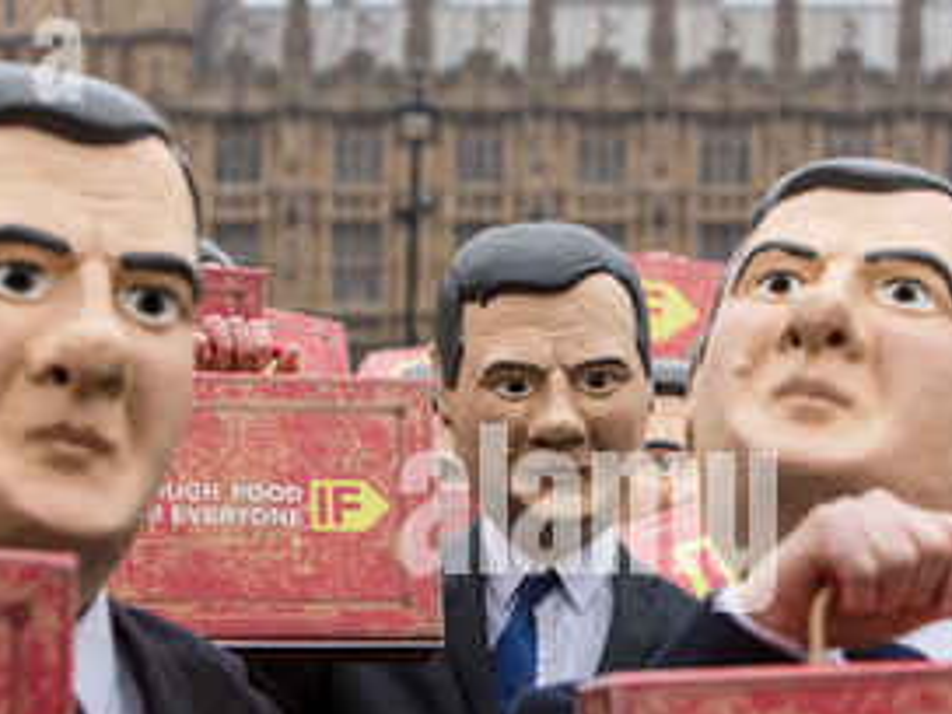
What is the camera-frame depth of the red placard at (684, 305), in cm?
579.7
